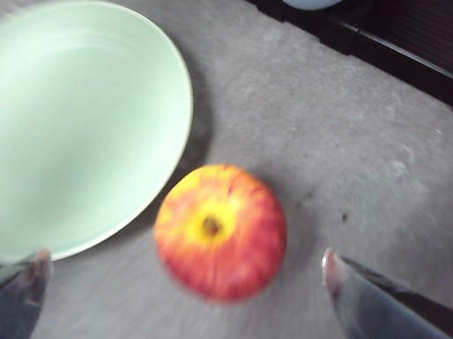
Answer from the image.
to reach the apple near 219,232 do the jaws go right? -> yes
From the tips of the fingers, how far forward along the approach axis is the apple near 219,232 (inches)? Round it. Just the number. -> 2
